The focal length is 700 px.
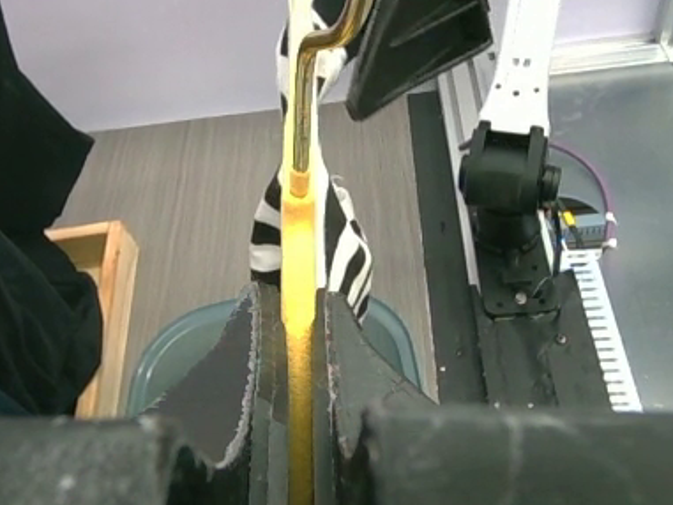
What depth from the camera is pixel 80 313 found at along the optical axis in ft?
2.242

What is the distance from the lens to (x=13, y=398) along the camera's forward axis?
0.489 meters

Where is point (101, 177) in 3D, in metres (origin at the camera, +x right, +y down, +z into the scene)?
(-0.310, -0.099, 0.900)

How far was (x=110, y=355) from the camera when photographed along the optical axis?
687 mm

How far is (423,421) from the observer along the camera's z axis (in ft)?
0.117

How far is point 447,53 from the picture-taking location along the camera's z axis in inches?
13.36

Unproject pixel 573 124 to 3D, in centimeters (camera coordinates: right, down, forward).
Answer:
(28.0, -15.2, 82.4)

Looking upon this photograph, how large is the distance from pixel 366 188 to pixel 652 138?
0.329m

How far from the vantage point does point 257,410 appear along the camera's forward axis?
0.273 feet

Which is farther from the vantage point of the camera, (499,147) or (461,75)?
(461,75)

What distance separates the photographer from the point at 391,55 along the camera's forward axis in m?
0.321

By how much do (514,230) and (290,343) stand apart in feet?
1.967

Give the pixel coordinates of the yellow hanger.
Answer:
(308,373)

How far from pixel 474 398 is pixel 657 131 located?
39.5cm

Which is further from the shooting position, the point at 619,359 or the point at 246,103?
the point at 246,103

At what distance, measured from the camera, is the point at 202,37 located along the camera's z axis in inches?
34.74

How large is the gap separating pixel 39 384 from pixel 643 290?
547 millimetres
